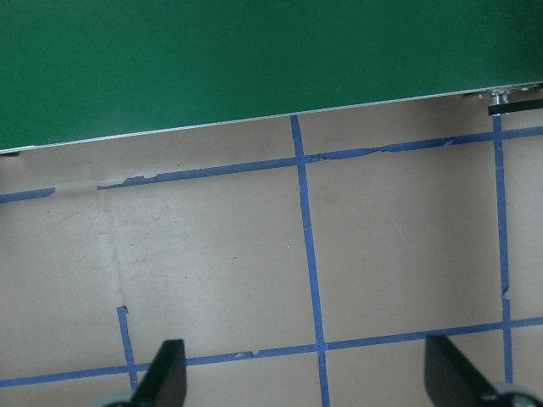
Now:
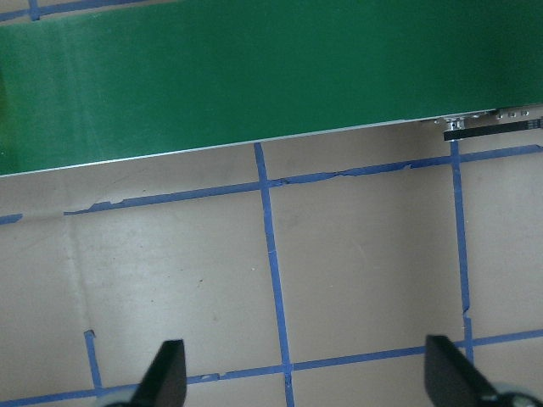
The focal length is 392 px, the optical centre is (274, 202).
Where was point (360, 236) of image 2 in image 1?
[397, 213]
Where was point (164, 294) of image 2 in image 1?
[197, 271]
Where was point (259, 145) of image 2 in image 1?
[295, 119]
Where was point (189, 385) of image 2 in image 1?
[221, 363]
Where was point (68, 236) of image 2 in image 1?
[101, 211]
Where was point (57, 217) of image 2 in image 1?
[90, 191]
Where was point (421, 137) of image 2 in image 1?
[463, 112]
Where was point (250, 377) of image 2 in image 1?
[283, 356]
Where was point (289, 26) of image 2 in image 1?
out of view
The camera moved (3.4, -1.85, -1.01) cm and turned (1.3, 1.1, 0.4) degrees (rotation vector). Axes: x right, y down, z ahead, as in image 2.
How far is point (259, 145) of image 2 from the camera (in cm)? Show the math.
Same point in image 1: (295, 119)
Lens distortion: small
With the camera's turn undone = (295, 119) rotated by (-1.3, -1.1, -0.4) degrees = (287, 128)
Disparity in x = 287 - 259 = 28 px
Pixels from centre = 287 - 274 = 13 px
Depth = (focal length * move right - pixels from centre * move ahead) / disparity = (392 * 3.4 - 13 * (-1.01)) / 28 = (1332.8 - (-13.13)) / 28 = 1345.93 / 28 = 48.1 cm
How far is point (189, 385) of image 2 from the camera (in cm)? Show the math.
Same point in image 1: (221, 363)
Lens distortion: small
With the camera's turn undone = (221, 363) rotated by (-1.3, -1.1, -0.4) degrees = (214, 374)
Disparity in x = 214 - 189 = 25 px
Pixels from centre = 214 - 274 = -60 px
Depth = (focal length * move right - pixels from centre * move ahead) / disparity = (392 * 3.4 - (-60) * (-1.01)) / 25 = (1332.8 - 60.6) / 25 = 1272.2 / 25 = 50.9 cm
